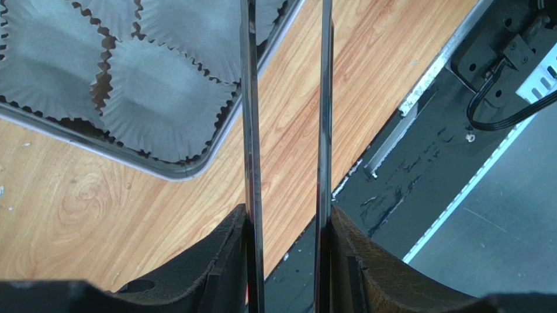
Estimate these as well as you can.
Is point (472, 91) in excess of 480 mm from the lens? nope
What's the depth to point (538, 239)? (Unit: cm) 42.3 cm
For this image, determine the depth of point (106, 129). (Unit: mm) 209 mm
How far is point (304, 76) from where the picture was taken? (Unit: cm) 26.6 cm
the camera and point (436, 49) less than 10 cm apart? nope
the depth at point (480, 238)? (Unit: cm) 39.3 cm
